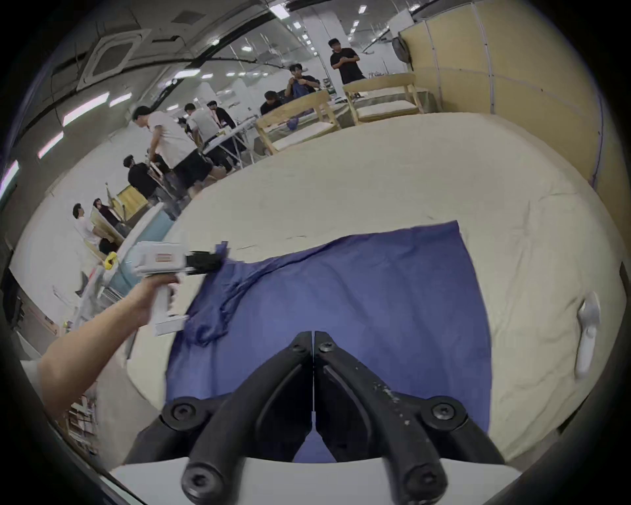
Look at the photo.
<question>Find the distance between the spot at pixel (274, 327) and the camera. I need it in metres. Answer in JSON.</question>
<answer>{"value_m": 0.284}</answer>
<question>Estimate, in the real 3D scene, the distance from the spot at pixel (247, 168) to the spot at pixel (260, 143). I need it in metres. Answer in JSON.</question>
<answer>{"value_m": 1.150}</answer>
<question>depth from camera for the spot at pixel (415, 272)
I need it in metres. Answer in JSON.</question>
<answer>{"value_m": 0.253}</answer>
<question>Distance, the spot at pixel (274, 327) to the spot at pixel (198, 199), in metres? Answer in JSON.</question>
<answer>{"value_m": 1.091}</answer>
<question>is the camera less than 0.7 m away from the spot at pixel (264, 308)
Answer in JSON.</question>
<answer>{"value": true}</answer>
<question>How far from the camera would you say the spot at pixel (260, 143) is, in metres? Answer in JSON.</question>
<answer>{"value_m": 1.802}</answer>
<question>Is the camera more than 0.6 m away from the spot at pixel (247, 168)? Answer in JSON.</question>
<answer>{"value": true}</answer>
